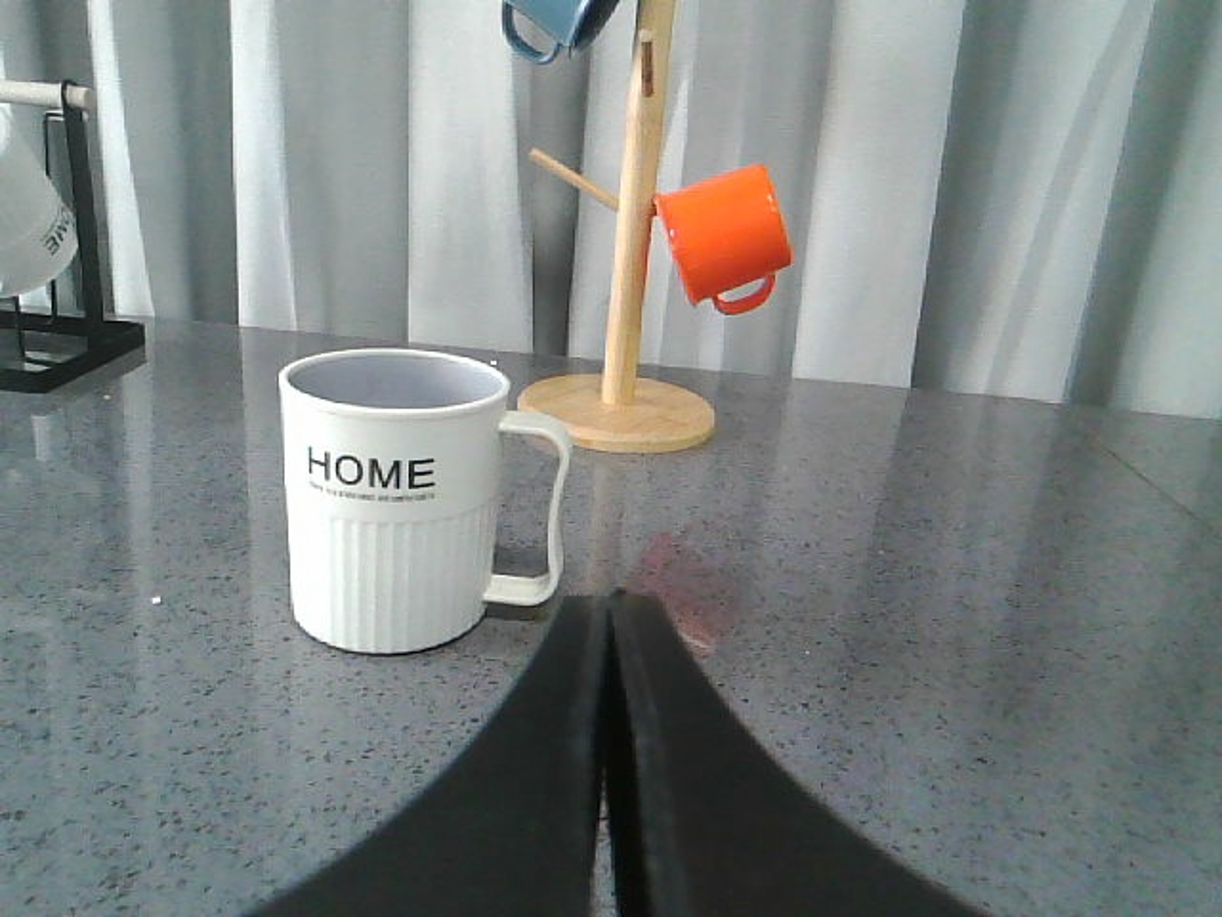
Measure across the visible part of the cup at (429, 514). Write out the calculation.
Actual span ≈ 11.9 cm
Endpoints: (422, 349), (436, 647)
Span in the image = √((436 - 422)² + (647 - 349)²) = 298 px
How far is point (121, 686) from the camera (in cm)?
32.0
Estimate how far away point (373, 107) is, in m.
0.739
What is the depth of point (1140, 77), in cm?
68.0
